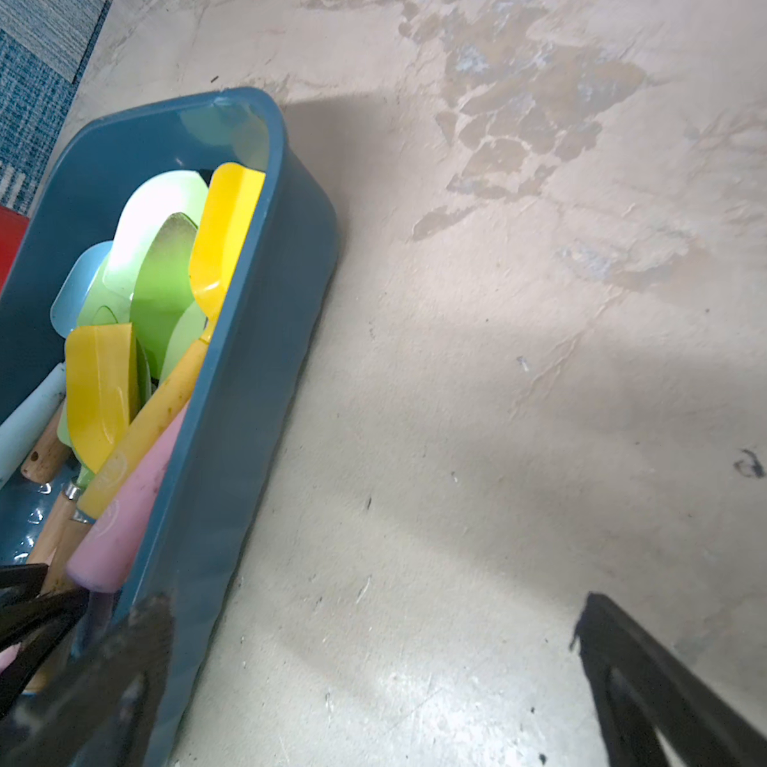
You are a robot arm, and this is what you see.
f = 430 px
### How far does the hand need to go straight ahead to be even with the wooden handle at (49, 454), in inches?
Still 7.7 in.

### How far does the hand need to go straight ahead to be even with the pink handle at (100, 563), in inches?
Still 3.0 in.

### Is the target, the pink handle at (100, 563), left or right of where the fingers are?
Left for the pink handle at (100, 563).

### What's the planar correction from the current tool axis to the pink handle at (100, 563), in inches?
In the end effector's frame, pointing the fingers straight at the pink handle at (100, 563) calls for a shift of 5.0 in left and 2.7 in down.

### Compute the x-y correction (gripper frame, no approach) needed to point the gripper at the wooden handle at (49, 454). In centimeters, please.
It's 24.3 cm left and 9.8 cm down in the gripper's frame.

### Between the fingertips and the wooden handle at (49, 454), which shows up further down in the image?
The fingertips are further down in the image.

